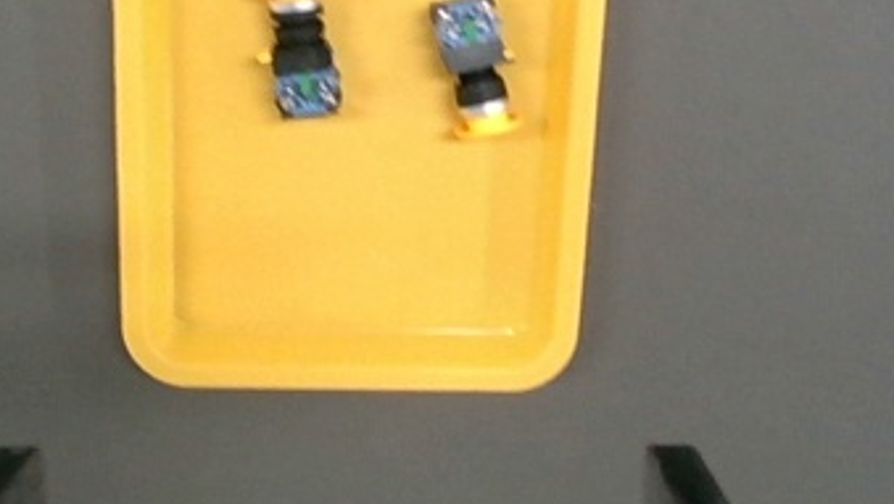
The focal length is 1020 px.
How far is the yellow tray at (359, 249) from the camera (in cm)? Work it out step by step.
True size ≈ 26.5 cm
Edge pixels: (116, 88), (596, 94)
Apparent size = √((596 − 116)² + (94 − 88)²) = 480 px
Distance from the camera = focal length × true size ÷ apparent size = 1020 × 26.5 ÷ 480 = 56.3 cm
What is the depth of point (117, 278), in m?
0.612
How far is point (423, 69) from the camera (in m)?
0.590
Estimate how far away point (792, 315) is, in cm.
63.5
